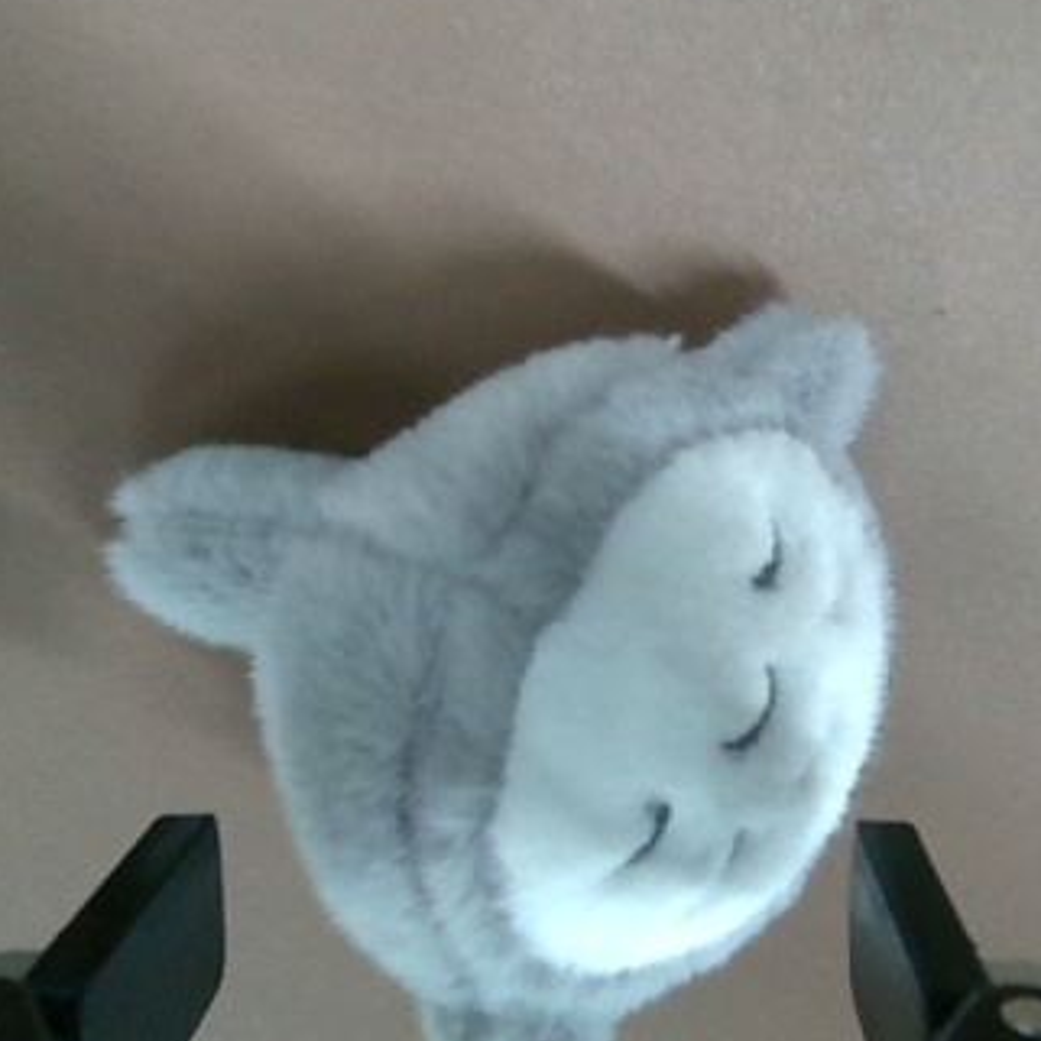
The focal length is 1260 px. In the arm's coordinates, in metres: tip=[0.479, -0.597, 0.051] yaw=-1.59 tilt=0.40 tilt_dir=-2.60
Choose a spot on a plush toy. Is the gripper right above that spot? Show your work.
Plush toy: at (572, 637)
Spot straight below the gripper: (534, 907)
Offset right in the image ~ 0.007 m
Offset up in the image ~ 0.037 m
Image right, in the arm's axes = (cos(yaw), sin(yaw)) = (cos(-1.59), sin(-1.59)) = (-0.019, -1.000)
Image up, in the arm's axes = (-sin(yaw), cos(yaw)) = (1.000, -0.019)
Move = offset right * image right + offset up * image up = 0.007 * (-0.019, -1.000) + 0.037 * (1.000, -0.019) = (0.037, -0.008) m
Goal = tip + move = (0.479, -0.597) + (0.037, -0.008) = (0.516, -0.605) m
Distance to move = sqrt(0.037**2 + (-0.008)**2) = 0.038 m
Lined up (within 0.02 m)? 0.038 >= 0.02, so no
